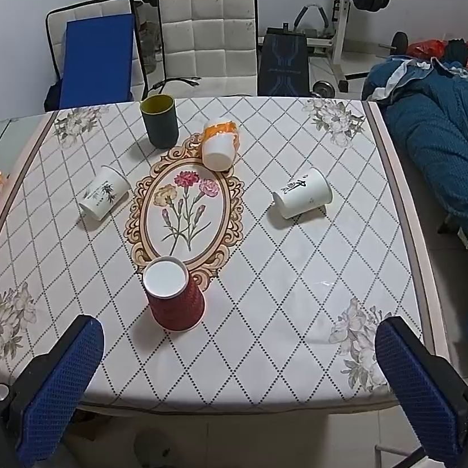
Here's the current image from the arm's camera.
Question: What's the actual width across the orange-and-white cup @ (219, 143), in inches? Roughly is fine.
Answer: About 3 in.

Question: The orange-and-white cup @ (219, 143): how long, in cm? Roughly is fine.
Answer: About 10 cm.

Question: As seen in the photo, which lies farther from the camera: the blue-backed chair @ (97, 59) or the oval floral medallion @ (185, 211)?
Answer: The blue-backed chair.

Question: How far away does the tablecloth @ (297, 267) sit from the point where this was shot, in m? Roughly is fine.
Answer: About 0.58 m.

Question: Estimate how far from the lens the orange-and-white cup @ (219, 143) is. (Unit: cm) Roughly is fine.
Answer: About 66 cm.

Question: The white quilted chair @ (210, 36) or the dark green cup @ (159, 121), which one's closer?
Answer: The dark green cup.

